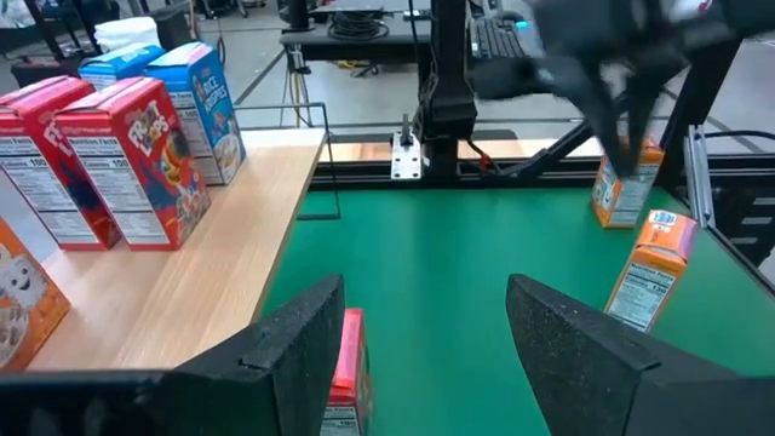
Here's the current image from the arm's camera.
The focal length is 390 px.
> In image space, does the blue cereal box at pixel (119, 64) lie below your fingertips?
No.
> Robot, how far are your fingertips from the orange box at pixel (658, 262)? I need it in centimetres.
32.2 cm in a straight line.
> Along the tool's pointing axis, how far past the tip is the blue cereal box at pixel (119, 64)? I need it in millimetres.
About 277 mm, forward only.
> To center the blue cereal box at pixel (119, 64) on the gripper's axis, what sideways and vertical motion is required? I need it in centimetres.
It's 25.5 cm to the left and 6.9 cm up in the gripper's frame.
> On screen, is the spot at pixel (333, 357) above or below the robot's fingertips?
The spot at pixel (333, 357) appears below the robot's fingertips in the image.
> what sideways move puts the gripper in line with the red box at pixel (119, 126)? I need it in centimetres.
Should be 19.5 cm to the left.
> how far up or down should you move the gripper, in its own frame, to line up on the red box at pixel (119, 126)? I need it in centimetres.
The gripper's vertical error to the red box at pixel (119, 126), expressed in its own frame, is 2.6 cm up.
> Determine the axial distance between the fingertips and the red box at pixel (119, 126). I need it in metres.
Looks like 0.172 m.
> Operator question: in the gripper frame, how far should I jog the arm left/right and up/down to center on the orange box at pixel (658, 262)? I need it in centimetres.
The sideways and vertical offset from the gripper's axis to the orange box at pixel (658, 262) is 22.3 cm to the right and 9.4 cm down.
